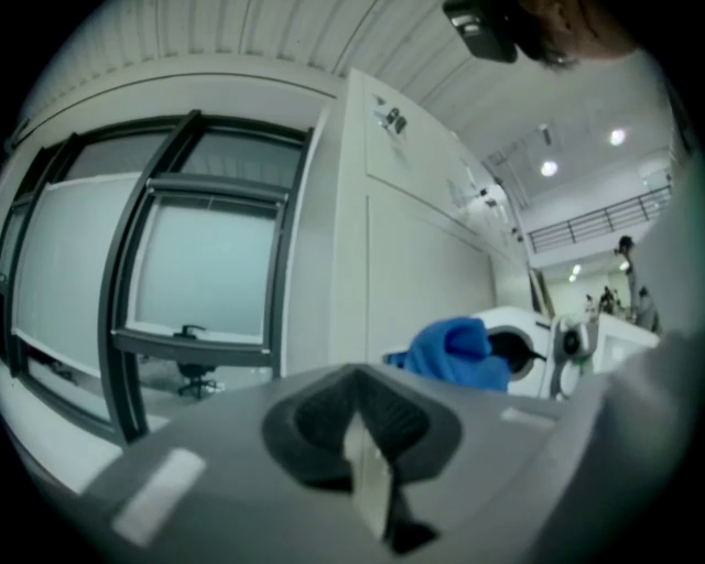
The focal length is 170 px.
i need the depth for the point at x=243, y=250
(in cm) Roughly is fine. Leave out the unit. 75
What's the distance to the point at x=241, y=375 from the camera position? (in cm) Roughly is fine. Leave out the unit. 64
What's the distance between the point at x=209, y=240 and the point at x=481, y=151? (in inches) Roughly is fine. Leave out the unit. 87
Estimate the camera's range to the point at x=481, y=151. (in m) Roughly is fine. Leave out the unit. 1.08
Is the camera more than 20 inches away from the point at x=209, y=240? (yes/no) Yes
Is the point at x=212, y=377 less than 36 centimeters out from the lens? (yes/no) No
